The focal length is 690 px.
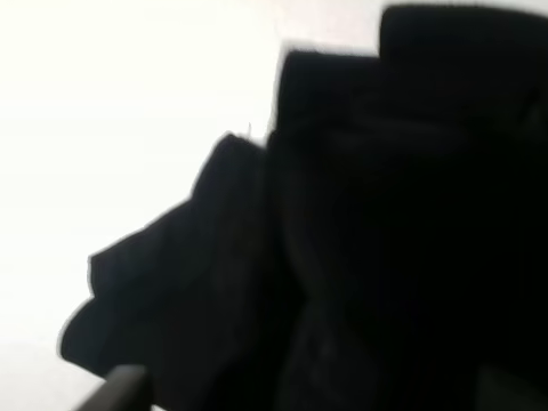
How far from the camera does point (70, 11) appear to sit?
329 mm

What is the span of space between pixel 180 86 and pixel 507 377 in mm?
197

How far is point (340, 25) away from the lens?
0.23m

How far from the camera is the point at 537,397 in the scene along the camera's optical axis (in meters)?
0.10

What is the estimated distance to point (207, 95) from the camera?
26.5 cm

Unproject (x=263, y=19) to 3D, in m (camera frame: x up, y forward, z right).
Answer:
(0.067, 0.248, -0.004)

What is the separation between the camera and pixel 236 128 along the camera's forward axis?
0.832ft

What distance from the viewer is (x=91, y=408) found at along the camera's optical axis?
0.10 metres

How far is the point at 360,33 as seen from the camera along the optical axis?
8.65 inches

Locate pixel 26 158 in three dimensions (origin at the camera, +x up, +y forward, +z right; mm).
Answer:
(23, 346, -122)

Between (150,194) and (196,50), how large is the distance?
61mm

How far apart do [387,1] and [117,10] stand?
0.14 meters

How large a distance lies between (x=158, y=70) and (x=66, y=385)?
148 mm

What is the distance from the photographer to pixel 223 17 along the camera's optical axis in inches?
10.33

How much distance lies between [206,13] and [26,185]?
5.45 inches

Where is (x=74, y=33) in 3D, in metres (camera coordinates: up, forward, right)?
(0.080, 0.326, -0.093)

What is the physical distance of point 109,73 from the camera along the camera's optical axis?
0.31 meters

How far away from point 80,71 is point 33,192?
0.214 feet
